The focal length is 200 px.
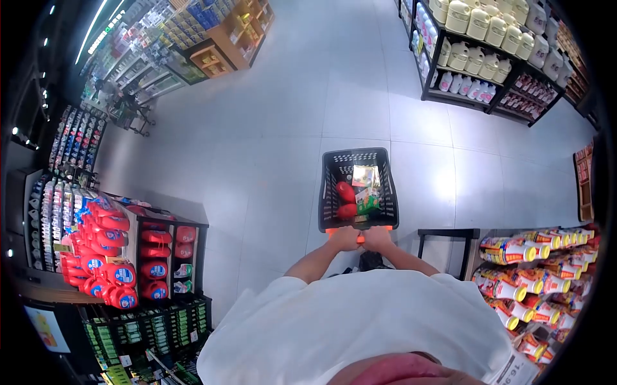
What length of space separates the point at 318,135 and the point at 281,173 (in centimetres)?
46.1

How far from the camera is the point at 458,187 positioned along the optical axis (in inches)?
48.52

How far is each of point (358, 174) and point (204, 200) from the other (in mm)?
1551

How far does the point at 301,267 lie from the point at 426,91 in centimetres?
171.1

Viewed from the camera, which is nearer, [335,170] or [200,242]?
[335,170]

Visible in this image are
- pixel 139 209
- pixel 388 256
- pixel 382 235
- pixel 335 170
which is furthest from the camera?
pixel 139 209

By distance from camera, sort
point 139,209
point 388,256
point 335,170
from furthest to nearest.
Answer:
1. point 139,209
2. point 335,170
3. point 388,256

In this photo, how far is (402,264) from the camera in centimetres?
45.2

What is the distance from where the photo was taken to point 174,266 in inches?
55.43

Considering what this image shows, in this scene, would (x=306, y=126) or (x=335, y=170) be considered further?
(x=306, y=126)

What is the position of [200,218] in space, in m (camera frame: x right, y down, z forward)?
(-1.063, 0.386, 1.845)

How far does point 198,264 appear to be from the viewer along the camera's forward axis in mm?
1690

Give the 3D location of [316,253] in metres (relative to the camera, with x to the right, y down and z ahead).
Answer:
(0.037, 0.191, 0.506)

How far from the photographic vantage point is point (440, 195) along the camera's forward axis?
1.299 m

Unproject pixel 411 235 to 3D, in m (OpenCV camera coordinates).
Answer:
(0.816, 0.407, 1.299)

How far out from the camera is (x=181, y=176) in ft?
6.823

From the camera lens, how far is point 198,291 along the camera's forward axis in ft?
5.387

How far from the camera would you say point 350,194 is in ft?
3.880

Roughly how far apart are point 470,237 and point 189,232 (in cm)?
204.0

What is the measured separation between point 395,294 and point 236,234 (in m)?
1.663

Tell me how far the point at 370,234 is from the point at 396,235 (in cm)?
87.5

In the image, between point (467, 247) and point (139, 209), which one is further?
point (139, 209)

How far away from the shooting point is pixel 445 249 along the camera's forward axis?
112.2 cm
